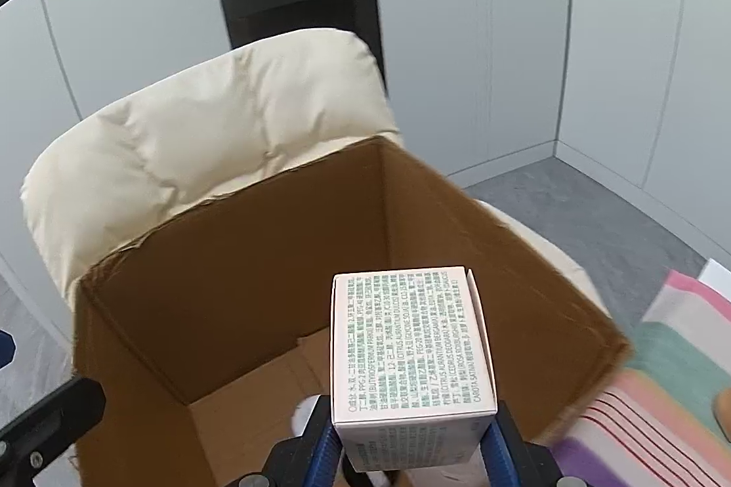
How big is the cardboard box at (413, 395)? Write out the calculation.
Real size ≈ 6.1 cm
Edge pixels: (406, 270), (418, 467)
Size in the image = √((418 − 406)² + (467 − 270)²) = 197 px
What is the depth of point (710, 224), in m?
1.015
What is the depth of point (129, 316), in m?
0.291
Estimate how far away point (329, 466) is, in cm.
9.5
